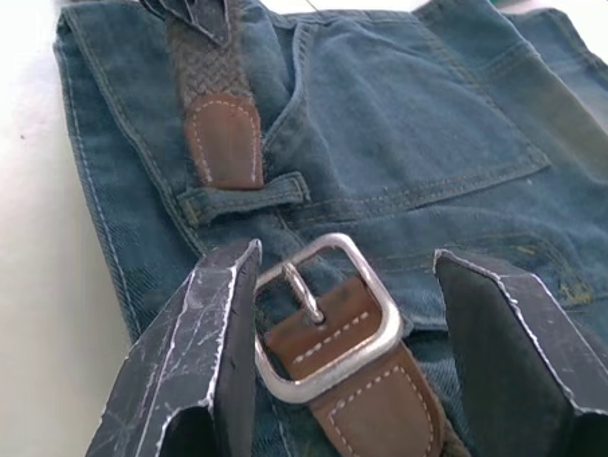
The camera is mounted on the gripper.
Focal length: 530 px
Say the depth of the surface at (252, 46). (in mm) 256mm
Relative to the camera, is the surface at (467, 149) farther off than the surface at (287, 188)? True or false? true
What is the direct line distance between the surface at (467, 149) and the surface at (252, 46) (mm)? 131mm
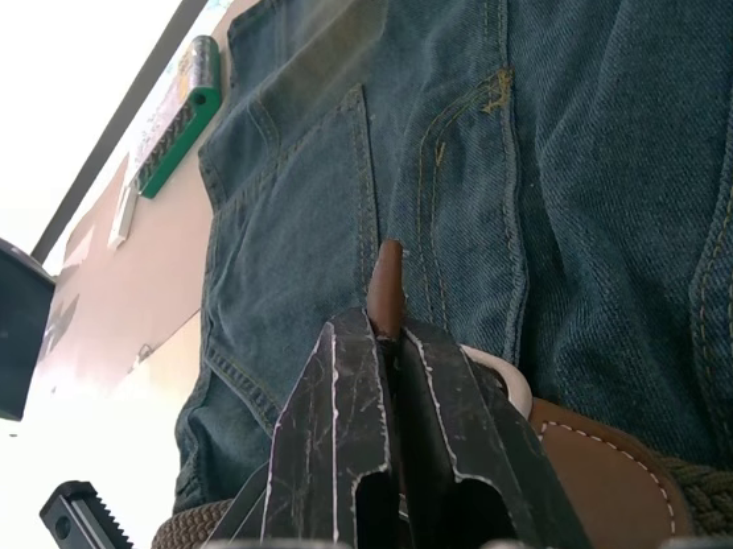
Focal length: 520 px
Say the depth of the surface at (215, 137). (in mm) 382mm
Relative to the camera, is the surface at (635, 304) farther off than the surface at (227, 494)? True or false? false
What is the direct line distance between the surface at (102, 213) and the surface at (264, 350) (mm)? 636mm
